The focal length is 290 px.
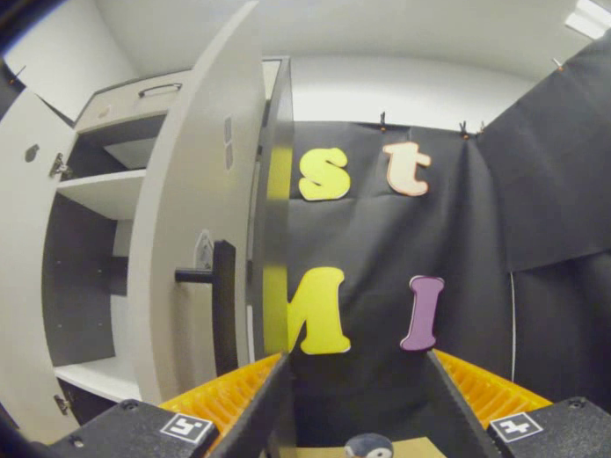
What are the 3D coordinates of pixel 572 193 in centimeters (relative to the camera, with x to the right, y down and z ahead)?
(72.3, -13.1, 51.1)

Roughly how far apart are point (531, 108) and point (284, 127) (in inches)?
32.51

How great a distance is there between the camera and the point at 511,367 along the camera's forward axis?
2.286 ft

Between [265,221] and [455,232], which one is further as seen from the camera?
[455,232]

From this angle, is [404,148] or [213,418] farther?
[404,148]

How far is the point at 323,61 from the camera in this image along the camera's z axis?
1.235m

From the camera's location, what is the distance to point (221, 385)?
0.348ft

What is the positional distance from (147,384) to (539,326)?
987 mm

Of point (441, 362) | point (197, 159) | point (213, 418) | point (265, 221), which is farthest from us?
point (265, 221)

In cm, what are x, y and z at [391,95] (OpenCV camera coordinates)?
(36.9, -71.3, 113.1)

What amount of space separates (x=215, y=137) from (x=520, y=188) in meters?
0.946

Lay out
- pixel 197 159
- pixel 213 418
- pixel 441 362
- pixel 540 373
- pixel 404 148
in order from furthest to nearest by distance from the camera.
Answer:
pixel 404 148 → pixel 540 373 → pixel 197 159 → pixel 441 362 → pixel 213 418

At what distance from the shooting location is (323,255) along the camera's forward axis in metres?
0.862

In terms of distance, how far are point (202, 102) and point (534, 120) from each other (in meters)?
0.981

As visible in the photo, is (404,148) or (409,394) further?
(404,148)

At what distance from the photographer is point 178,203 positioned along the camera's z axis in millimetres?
160

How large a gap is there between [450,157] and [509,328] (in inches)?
30.30

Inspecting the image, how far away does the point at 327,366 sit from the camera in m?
0.776

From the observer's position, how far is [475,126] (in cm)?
104.6

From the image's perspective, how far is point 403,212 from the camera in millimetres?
885

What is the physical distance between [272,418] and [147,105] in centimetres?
60.6

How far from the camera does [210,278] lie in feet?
0.482

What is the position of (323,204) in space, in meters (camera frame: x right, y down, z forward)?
(0.060, -0.093, 0.931)
